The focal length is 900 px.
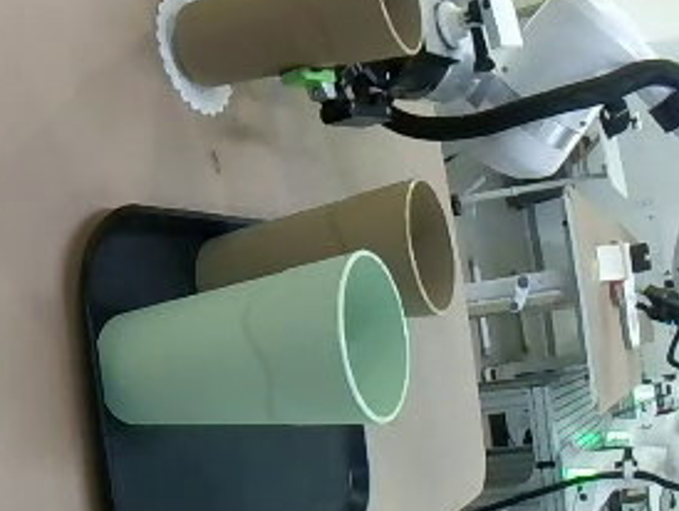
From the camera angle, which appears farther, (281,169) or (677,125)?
(281,169)

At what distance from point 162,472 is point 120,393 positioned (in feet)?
0.232

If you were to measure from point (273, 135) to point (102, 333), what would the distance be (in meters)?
0.298

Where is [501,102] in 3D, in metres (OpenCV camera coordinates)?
(0.137, -0.128, 0.734)

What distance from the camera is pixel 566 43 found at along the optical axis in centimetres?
69.4

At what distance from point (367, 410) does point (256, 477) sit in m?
0.222

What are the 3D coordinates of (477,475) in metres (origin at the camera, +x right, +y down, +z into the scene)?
(0.177, 0.273, 1.096)

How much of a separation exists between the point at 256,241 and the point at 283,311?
150 mm

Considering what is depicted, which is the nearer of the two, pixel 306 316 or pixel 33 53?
pixel 306 316

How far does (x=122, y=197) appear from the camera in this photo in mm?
539

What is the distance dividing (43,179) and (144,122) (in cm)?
11.3

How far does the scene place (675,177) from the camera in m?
4.935

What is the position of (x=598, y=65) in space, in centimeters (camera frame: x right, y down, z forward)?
(20.9, -15.3, 69.0)

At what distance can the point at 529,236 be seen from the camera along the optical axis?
4.140m

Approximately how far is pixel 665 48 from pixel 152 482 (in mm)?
3857

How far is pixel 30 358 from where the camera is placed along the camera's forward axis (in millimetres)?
443

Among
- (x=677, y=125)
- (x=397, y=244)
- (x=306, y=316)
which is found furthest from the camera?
(x=677, y=125)

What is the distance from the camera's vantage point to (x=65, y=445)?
454 mm

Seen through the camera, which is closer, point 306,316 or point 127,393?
point 306,316

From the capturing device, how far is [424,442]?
93.8 cm

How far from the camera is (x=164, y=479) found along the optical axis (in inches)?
20.56

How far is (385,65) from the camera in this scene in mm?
668

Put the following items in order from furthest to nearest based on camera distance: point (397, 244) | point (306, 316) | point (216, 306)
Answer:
1. point (397, 244)
2. point (216, 306)
3. point (306, 316)
